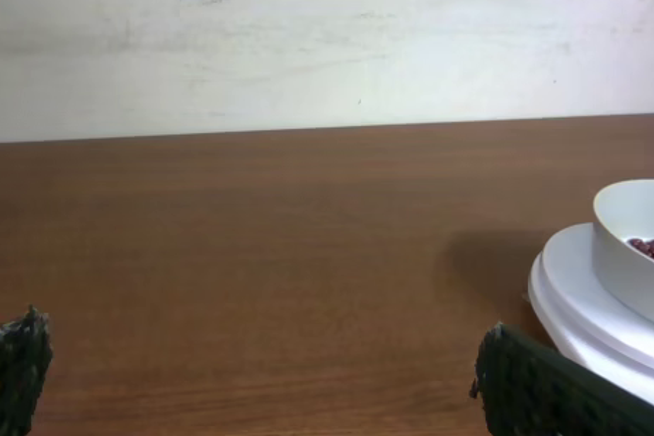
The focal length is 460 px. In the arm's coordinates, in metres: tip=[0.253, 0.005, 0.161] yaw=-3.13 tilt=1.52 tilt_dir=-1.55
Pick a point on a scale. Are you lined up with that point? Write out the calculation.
Scale: at (588, 317)
Where the gripper would land if lowered vertically: below the image
Gap right in the image ≈ 0.184 m
Gap up in the image ≈ 0.135 m
Image right, in the arm's axes = (cos(yaw), sin(yaw)) = (cos(-3.13), sin(-3.13)) = (-1.000, -0.012)
Image up, in the arm's axes = (-sin(yaw), cos(yaw)) = (0.012, -1.000)
Move = gap right × image right + gap up × image up = 0.184 × (-1.000, -0.012) + 0.135 × (0.012, -1.000) = (-0.182, -0.137) m
New position = tip + move = (0.253, 0.005) + (-0.182, -0.137) = (0.071, -0.132) m
Length of the move = √((-0.182)² + (-0.137)²) = 0.228 m
Lined up (within 0.02 m)? 0.228 ≥ 0.02, so no
